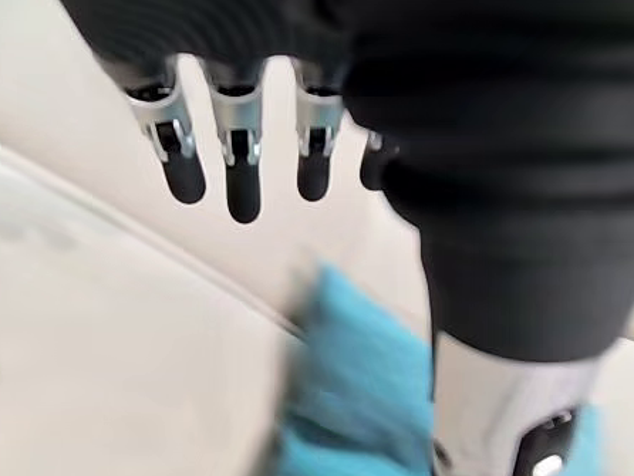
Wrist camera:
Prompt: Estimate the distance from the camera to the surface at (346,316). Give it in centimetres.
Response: 33.9 cm

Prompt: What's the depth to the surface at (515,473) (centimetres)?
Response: 7.8 cm

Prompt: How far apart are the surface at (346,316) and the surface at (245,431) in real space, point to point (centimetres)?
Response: 11.7 cm

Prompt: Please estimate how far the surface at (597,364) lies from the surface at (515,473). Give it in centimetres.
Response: 2.5 cm

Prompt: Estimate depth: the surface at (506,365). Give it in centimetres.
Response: 7.0 cm

